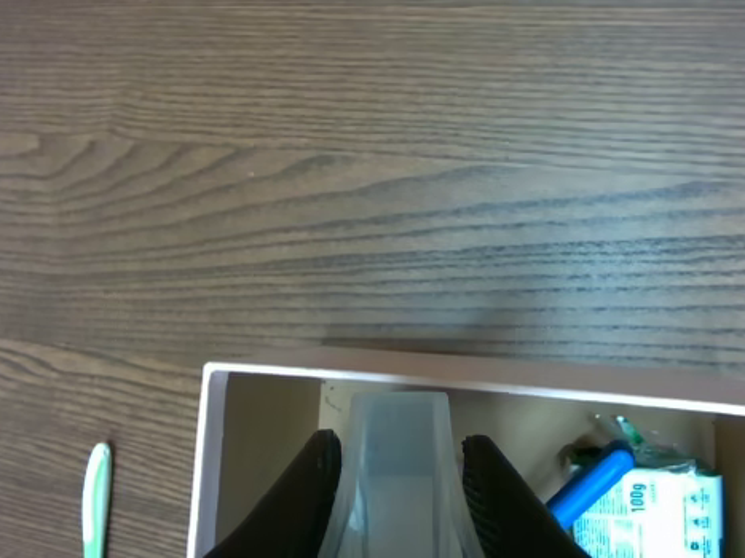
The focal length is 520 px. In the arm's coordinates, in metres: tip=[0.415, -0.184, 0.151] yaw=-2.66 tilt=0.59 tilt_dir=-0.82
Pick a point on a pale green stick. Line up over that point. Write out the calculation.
Pale green stick: pixel (98, 498)
Going straight down, the gripper lands at: (463, 380)
Gap right in the image ≈ -0.194 m
Gap up in the image ≈ -0.068 m
Image right, in the arm's axes = (cos(yaw), sin(yaw)) = (cos(-2.66), sin(-2.66)) = (-0.886, -0.463)
Image up, in the arm's axes = (-sin(yaw), cos(yaw)) = (0.463, -0.886)
Move = gap right * image right + gap up * image up = -0.194 * (-0.886, -0.463) + (-0.068) * (0.463, -0.886) = (0.140, 0.150) m
Goal = tip + move = (0.415, -0.184) + (0.140, 0.150) = (0.555, -0.034) m
Length of the move = sqrt(0.140^2 + 0.150^2) = 0.205 m
Lined up before moving (within 0.02 m)? 0.205 >= 0.02, so no
